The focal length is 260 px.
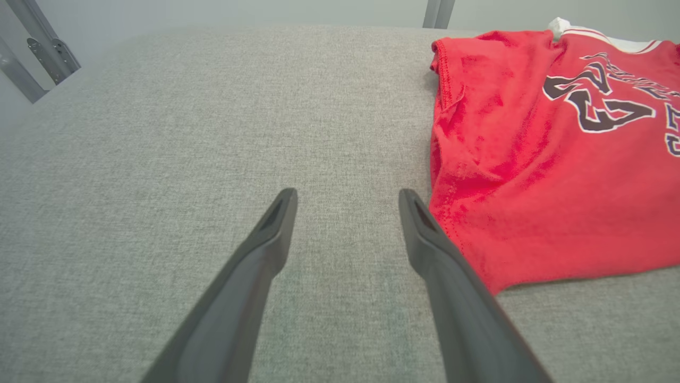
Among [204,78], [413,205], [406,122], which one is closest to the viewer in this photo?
[413,205]

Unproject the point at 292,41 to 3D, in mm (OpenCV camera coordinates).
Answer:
(-53, -159, 288)

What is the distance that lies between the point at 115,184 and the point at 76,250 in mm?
43

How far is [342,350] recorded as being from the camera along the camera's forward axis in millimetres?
113

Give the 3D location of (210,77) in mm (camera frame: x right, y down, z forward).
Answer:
(-118, -97, 233)

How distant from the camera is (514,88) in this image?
0.605ft

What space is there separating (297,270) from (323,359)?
4.0 cm

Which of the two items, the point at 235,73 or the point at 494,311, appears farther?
the point at 235,73

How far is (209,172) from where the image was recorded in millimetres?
163

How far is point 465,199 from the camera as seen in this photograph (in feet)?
0.477

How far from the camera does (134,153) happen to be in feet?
0.562

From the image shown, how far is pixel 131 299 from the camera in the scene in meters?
0.119

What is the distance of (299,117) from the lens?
7.77 inches

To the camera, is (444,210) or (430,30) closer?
(444,210)

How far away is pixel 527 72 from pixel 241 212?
23.7 centimetres

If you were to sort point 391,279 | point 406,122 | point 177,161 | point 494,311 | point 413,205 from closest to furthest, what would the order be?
point 494,311 < point 413,205 < point 391,279 < point 177,161 < point 406,122

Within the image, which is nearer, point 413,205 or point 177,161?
point 413,205

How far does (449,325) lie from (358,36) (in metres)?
0.317

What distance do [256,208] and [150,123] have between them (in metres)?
0.119

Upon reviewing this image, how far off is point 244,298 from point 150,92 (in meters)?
0.231

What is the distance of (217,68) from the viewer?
0.801 ft

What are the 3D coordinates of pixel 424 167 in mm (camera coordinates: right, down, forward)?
(55, -10, 171)

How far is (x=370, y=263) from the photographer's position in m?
0.133
